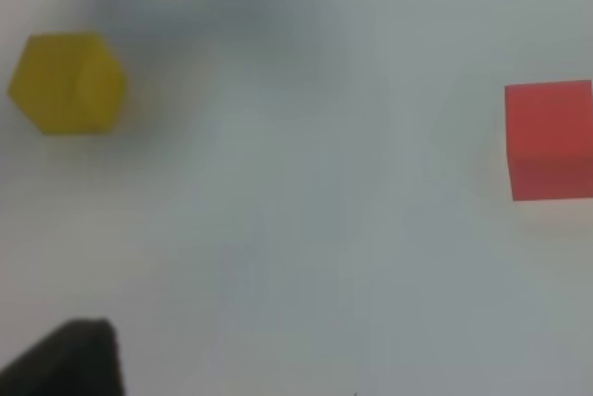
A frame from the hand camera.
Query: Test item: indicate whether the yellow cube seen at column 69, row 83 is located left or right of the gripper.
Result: Left, no doubt.
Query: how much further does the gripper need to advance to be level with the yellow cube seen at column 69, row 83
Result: The yellow cube seen at column 69, row 83: 27.7 cm.
